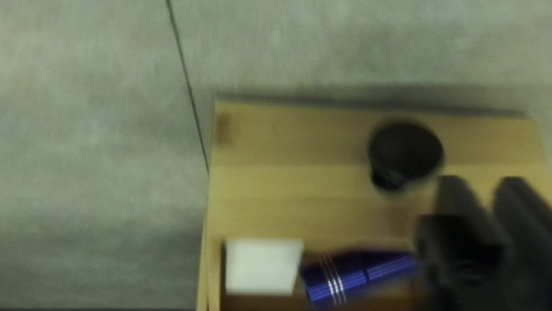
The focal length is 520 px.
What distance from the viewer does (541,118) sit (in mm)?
262

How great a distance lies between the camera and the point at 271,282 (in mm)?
305

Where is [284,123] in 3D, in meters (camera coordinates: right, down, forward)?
(0.004, -0.015, 0.254)

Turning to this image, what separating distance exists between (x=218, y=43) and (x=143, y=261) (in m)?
0.298

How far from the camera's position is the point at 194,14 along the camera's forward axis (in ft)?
0.659

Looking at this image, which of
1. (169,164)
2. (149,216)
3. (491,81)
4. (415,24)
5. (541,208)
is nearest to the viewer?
(541,208)

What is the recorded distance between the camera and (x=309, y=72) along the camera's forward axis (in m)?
0.231

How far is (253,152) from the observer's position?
9.63 inches

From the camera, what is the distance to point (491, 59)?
22.3 centimetres

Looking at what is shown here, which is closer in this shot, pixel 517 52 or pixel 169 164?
pixel 517 52

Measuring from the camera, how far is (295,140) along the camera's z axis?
250 millimetres

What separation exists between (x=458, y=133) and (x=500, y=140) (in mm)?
21

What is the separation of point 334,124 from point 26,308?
523 mm

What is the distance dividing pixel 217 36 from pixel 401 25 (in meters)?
0.072

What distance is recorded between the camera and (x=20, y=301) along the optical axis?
1.919 feet

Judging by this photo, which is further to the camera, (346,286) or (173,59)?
(346,286)

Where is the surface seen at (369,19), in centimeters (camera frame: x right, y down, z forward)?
(3.6, -5.1, 20.3)

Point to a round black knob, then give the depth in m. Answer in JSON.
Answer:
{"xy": [405, 154], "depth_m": 0.223}
